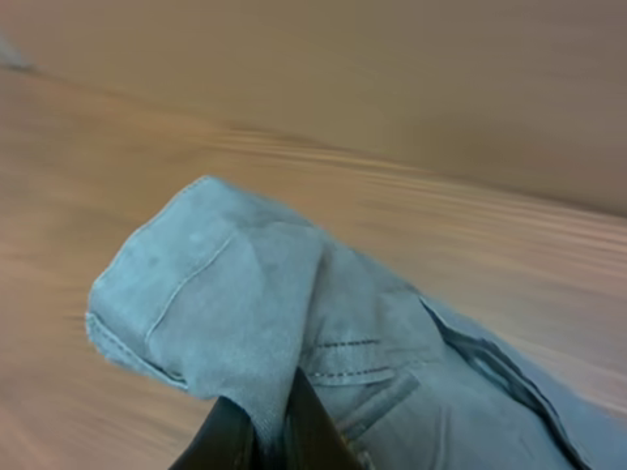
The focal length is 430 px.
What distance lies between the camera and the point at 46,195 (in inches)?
18.85

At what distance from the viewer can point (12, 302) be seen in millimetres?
401

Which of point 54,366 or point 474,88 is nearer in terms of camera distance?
point 474,88

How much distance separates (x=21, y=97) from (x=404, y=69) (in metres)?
0.589

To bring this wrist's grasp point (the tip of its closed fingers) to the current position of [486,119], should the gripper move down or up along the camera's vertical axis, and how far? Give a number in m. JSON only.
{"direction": "up", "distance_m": 0.126}

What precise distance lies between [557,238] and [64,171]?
53.1 cm

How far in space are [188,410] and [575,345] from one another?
11.45 inches

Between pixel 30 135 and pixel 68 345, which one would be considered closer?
pixel 68 345

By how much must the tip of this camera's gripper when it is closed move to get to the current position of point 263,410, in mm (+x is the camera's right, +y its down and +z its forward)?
(2, -4, -21)

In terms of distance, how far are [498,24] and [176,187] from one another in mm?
330

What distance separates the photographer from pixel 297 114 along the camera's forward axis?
1.433 ft

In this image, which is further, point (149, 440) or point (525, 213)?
point (525, 213)

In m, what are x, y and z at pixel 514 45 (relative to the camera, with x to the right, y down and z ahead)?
(0.131, -0.125, 0.292)

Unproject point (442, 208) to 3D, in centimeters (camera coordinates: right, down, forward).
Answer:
(11.5, -2.4, 39.9)

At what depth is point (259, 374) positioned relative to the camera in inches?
3.36

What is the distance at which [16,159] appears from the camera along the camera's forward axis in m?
0.523

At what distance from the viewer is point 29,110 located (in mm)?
581

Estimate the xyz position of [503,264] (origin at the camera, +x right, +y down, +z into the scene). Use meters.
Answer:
(0.153, 0.024, 0.363)

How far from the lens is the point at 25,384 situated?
352 millimetres

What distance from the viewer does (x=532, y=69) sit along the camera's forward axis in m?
0.303

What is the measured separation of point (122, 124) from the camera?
530 mm

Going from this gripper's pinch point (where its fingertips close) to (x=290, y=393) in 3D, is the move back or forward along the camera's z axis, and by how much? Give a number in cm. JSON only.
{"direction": "back", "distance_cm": 1.8}

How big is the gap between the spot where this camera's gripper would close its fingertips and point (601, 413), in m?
0.295

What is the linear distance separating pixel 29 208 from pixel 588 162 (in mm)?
564

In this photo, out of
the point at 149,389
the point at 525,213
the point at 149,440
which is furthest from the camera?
the point at 525,213

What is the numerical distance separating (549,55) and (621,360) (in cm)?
21.3

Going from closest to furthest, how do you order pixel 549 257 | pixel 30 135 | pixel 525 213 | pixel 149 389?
pixel 149 389, pixel 549 257, pixel 525 213, pixel 30 135
